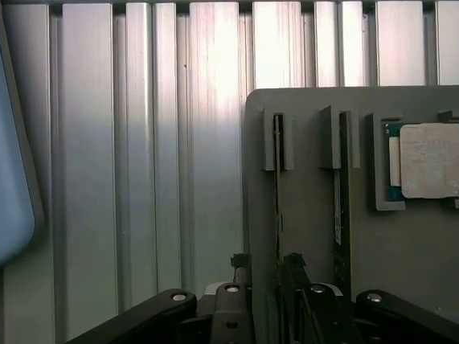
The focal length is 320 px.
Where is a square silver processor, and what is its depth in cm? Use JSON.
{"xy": [435, 153], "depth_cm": 18.1}
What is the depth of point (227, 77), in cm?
20.1
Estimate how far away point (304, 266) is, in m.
0.13
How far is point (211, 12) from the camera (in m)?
0.20
